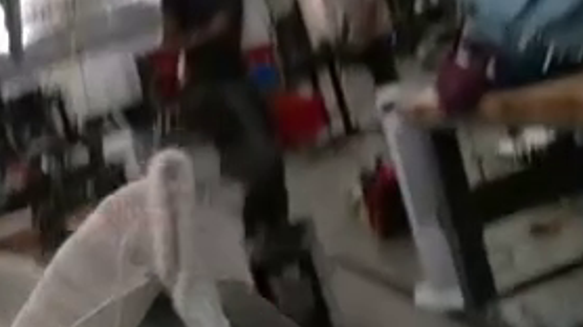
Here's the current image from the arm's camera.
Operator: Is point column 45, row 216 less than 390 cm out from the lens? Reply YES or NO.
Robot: YES
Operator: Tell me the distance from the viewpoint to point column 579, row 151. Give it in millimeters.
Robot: roughly 2002 mm
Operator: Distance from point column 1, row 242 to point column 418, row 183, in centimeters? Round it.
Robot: roughly 166 cm
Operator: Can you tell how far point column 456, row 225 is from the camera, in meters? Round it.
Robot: roughly 1.89 m
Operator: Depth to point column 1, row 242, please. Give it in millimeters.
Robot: roughly 2197 mm
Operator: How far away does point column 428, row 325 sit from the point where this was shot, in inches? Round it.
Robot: roughly 112 in
